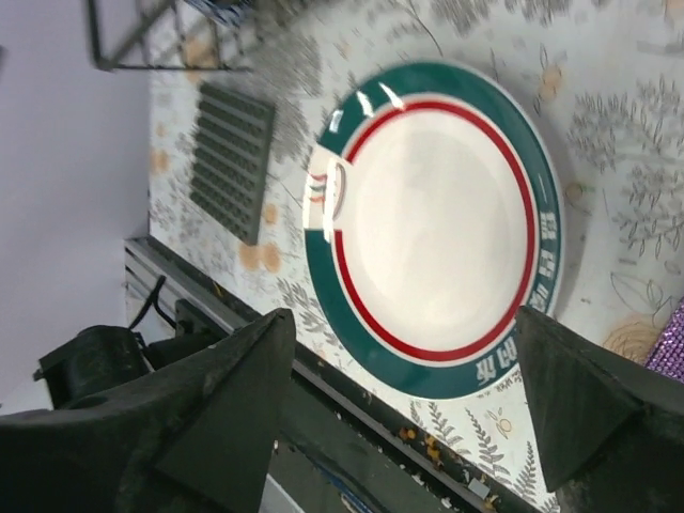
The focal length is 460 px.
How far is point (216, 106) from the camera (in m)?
0.44
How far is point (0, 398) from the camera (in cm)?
64.0
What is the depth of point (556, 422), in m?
0.11
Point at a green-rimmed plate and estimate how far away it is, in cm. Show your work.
Location: (434, 216)
Opposite edges: (432, 62), (432, 398)
Apparent span = 398 - 62 = 336 px
Actual span ~ 19.3 cm
Depth = focal length * actual span / apparent span = 460 * 19.3 / 336 = 26.4 cm
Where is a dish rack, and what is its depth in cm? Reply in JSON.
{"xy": [157, 47], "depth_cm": 54.4}
